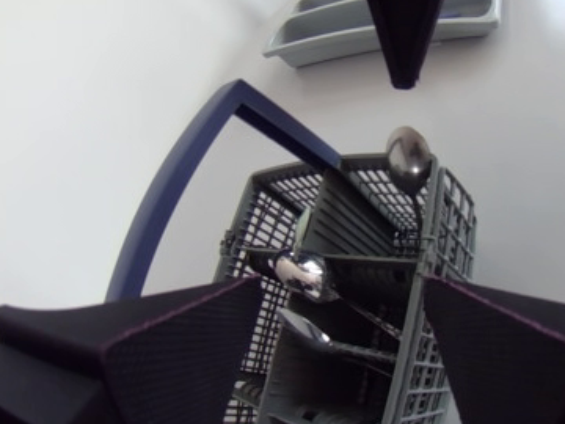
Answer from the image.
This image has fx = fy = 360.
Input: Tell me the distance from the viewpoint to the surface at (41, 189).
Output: The surface at (41, 189) sits about 49.4 centimetres away.
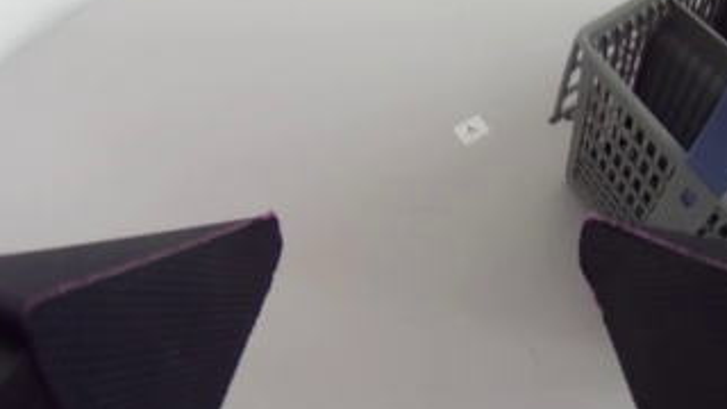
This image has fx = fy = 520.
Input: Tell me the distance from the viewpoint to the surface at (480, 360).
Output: The surface at (480, 360) sits about 24.8 centimetres away.
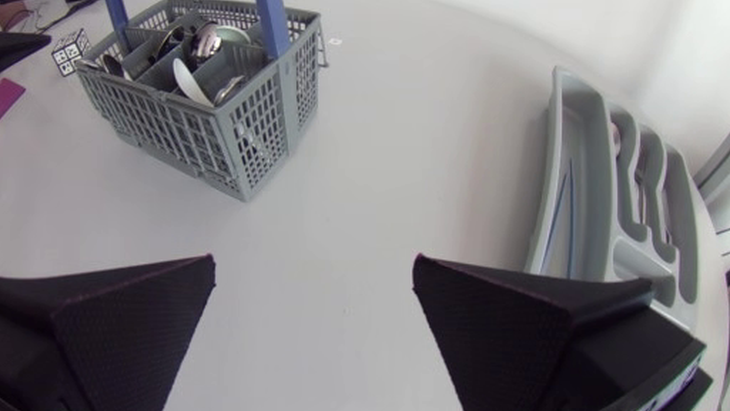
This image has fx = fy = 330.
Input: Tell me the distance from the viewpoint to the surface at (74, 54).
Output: The surface at (74, 54) sits about 35.1 centimetres away.
